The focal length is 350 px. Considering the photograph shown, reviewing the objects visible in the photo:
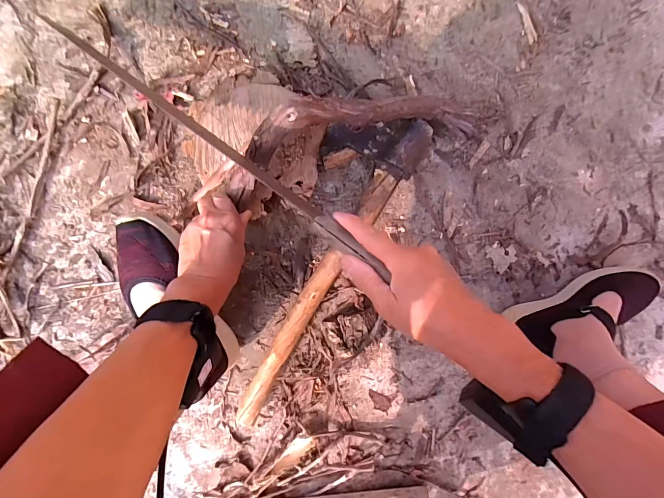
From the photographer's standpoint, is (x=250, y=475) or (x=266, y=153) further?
(x=250, y=475)

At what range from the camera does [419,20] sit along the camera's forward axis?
52.4 centimetres

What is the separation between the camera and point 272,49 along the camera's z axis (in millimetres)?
509

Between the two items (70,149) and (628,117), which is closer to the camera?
(70,149)

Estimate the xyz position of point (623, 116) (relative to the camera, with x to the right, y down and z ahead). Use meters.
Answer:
(0.461, -0.209, 0.559)

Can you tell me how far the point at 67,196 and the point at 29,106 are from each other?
12.8 centimetres

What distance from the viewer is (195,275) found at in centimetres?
34.4

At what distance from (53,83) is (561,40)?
74.0cm

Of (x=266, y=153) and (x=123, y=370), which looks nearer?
(x=123, y=370)

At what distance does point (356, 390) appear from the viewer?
1.822 feet

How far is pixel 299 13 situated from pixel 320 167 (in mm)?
221

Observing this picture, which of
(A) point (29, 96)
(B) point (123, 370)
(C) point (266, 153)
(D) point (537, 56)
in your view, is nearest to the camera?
(B) point (123, 370)

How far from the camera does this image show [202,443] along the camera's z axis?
0.537 m

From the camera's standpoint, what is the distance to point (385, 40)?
519 mm

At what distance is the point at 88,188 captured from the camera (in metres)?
0.501

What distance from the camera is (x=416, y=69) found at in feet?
1.728

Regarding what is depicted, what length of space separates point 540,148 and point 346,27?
0.347 meters

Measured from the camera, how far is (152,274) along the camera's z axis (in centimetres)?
40.0

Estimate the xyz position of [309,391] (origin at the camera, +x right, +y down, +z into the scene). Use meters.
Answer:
(-0.034, 0.218, 0.542)

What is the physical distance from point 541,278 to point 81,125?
720 mm

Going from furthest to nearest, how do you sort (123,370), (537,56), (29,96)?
(537,56) > (29,96) > (123,370)

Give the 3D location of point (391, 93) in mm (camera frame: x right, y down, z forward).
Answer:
(89, -233, 530)

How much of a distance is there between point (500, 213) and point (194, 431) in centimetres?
57.7
